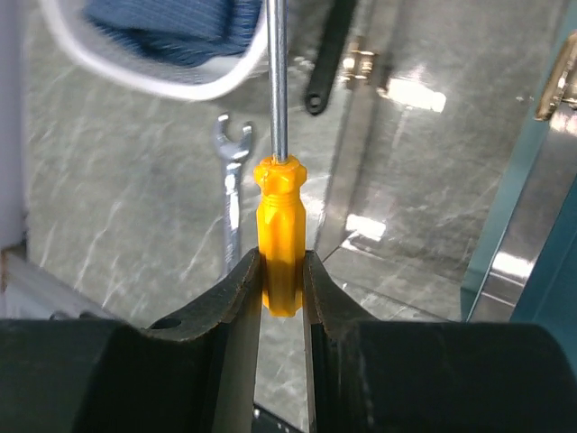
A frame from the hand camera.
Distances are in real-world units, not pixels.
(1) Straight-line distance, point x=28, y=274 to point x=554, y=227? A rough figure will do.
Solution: The segment joining point x=28, y=274 and point x=554, y=227 has a length of 29 inches.
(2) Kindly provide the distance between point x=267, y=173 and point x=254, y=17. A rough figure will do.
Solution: The direct distance between point x=267, y=173 and point x=254, y=17 works out to 9 inches.
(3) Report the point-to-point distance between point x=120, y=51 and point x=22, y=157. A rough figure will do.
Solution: The straight-line distance between point x=120, y=51 and point x=22, y=157 is 14 inches.
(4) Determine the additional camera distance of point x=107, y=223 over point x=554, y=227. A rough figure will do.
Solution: The distance from the camera to point x=107, y=223 exceeds that to point x=554, y=227 by 14 inches.
